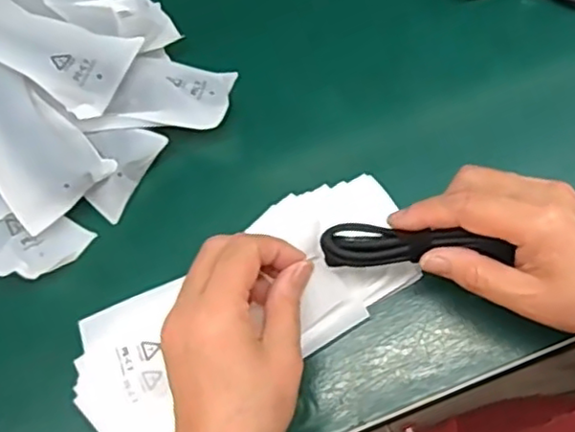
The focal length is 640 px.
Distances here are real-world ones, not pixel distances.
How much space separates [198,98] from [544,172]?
0.234m

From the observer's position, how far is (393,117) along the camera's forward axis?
1.433 ft

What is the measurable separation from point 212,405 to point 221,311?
0.043 meters

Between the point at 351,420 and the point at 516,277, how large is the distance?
0.137 meters

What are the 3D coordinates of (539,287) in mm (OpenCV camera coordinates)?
(127, 36, 309)

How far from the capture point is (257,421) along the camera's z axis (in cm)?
31.1

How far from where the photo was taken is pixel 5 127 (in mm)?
411

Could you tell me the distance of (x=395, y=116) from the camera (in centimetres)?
43.7

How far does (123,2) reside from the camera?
400mm

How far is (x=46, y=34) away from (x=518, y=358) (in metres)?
0.346

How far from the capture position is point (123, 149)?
0.427 meters

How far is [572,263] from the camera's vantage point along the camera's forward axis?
300 millimetres

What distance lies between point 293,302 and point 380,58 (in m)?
0.197

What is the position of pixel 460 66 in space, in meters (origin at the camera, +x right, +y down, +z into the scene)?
(0.125, -0.106, 0.440)

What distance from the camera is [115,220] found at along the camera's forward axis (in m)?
0.440

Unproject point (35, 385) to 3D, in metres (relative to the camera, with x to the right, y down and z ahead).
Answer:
(-0.144, 0.099, 0.414)

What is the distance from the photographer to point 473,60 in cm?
44.1
